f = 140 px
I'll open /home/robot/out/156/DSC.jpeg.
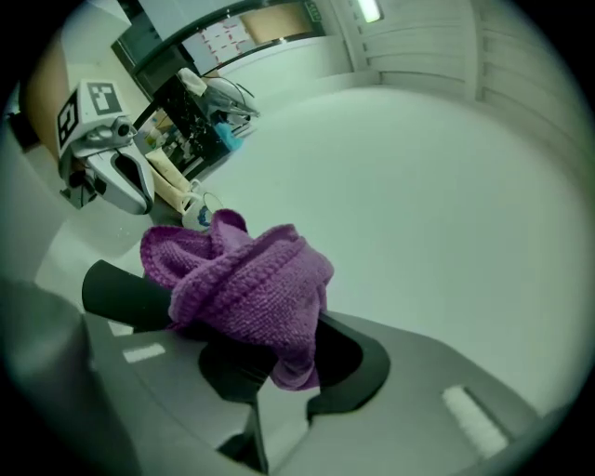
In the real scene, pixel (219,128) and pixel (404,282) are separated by 99.5 centimetres, point to point.
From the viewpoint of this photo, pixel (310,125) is 55.2 centimetres away.
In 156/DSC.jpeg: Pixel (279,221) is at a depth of 26.0 centimetres.
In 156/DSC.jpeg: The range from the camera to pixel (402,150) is 26.2 centimetres.
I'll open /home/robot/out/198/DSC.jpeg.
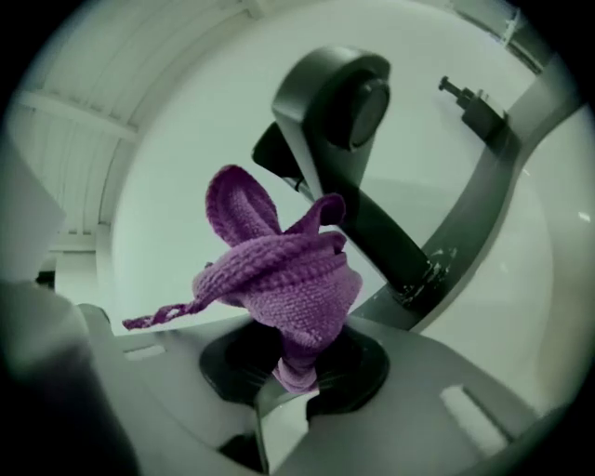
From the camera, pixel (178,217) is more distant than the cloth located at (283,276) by 25.2 centimetres.
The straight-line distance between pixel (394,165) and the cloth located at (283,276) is 22.1 centimetres.
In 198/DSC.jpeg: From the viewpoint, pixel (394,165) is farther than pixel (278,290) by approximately 10.7 centimetres.
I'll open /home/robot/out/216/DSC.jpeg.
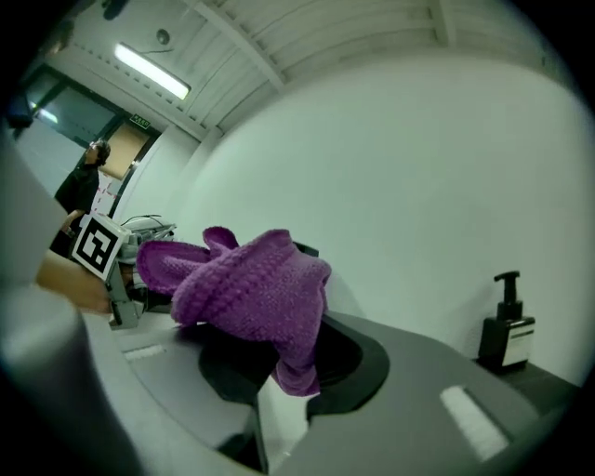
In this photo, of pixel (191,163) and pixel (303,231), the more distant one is pixel (191,163).
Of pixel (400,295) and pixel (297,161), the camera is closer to pixel (400,295).
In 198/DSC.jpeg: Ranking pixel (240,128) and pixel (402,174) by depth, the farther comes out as pixel (240,128).
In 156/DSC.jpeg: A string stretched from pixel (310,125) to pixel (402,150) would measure 46.7 centimetres.
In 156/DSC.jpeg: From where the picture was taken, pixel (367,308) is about 13.6 centimetres away.
